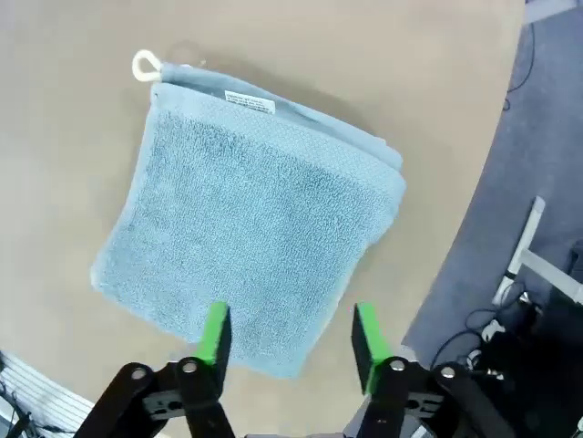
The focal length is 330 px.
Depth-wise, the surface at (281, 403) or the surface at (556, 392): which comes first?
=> surface at (281, 403)
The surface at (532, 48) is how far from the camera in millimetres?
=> 952
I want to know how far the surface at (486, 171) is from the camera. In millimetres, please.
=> 1109
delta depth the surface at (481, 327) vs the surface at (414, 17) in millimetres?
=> 1095
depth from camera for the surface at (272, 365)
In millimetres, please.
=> 220
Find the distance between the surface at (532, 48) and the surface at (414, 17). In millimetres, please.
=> 1281
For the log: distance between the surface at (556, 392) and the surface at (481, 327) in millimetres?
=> 515
